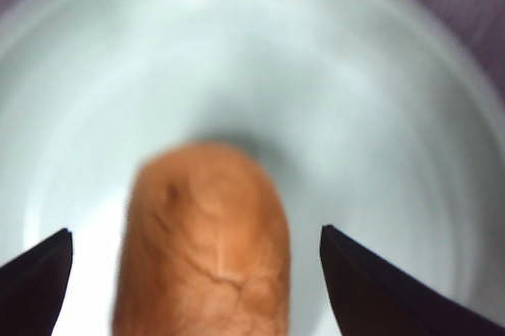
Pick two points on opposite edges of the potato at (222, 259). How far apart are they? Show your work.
Physical size ≈ 4.7 cm
Opposite edges: (120, 259), (290, 259)
Size in pixels = 290 - 120 = 170 px
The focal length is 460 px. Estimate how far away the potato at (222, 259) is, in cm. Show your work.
Depth = focal length · physical size / size in pixels = 460 · 4.7 / 170 = 12.7 cm
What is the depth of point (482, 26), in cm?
16.6
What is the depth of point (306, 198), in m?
0.163
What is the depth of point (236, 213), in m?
0.121
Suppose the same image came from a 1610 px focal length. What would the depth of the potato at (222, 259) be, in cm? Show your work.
Depth = focal length · physical size / size in pixels = 1610 · 4.7 / 170 = 44.5 cm
